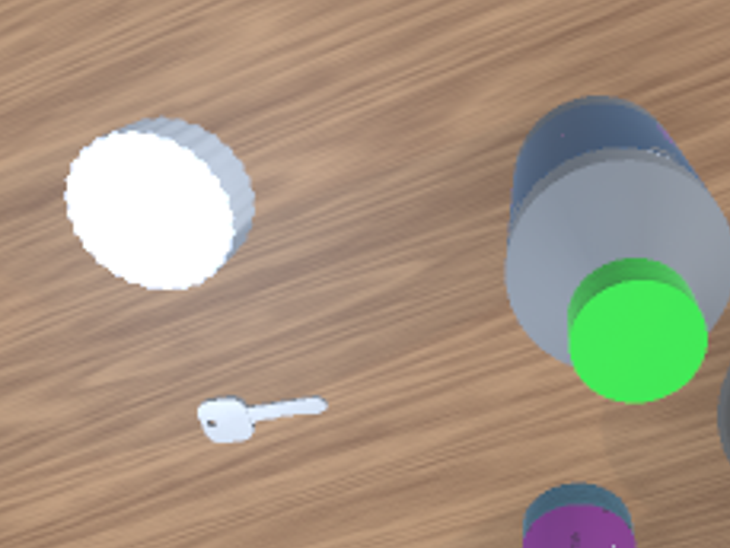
- camera to the bottle at (616, 250) distance pls
- 17.2 centimeters
- is the camera less than 20 centimeters away from the key at (247, 415)
Yes or no?
- No
- what is distance between the cap at (160, 202) and the bottle at (616, 250)
- 17.3 centimeters
- Is the cap at (160, 202) more than 20 centimeters from where the picture was taken? Yes or no?
- Yes
- Say the depth of point (240, 151).
- 30.3 centimeters
